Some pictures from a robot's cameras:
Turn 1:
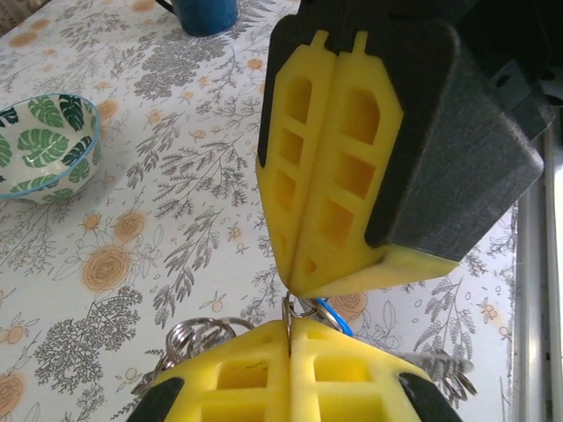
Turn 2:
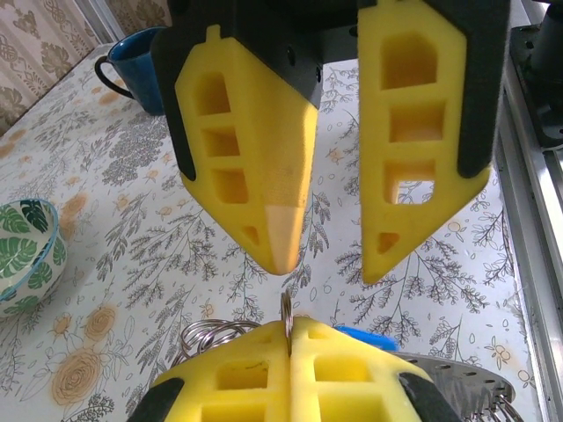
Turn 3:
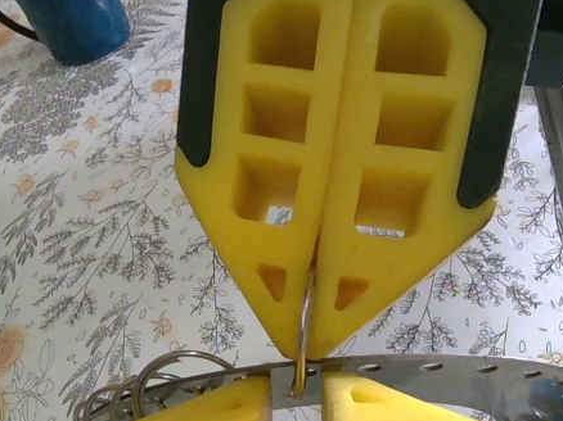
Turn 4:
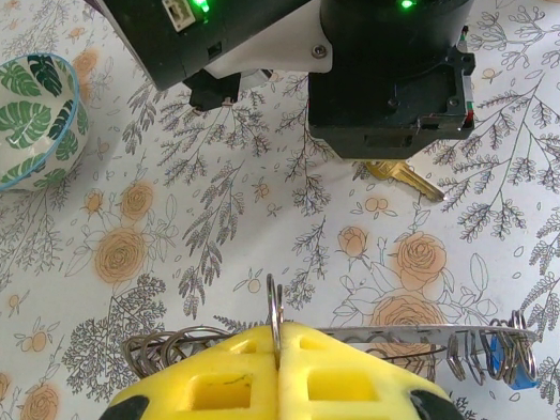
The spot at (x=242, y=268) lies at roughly 26.4 centimeters from the camera.
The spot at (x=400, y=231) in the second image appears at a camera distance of 7.7 centimeters.
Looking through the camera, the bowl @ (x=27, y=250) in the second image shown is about 34.2 centimeters away.
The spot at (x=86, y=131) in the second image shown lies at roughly 50.2 centimeters from the camera.
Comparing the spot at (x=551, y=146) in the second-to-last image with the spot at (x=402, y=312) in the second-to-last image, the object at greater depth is the spot at (x=551, y=146) in the second-to-last image.
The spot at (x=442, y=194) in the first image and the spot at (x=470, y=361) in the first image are 21.4 centimeters apart.
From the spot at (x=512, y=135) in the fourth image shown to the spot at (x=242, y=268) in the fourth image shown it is 18.3 centimeters.
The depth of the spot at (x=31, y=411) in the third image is 26.0 centimeters.
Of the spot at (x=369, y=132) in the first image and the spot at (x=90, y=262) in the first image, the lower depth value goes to the spot at (x=369, y=132) in the first image.
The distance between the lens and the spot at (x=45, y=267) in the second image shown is 28.2 centimeters.
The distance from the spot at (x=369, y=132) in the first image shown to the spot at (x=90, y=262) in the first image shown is 29.0 centimeters.
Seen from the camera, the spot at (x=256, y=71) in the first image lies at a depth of 41.5 centimeters.
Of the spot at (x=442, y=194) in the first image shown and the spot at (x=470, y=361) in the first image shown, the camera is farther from the spot at (x=470, y=361) in the first image shown.
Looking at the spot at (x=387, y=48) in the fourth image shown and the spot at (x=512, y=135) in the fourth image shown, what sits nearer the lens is the spot at (x=387, y=48) in the fourth image shown.
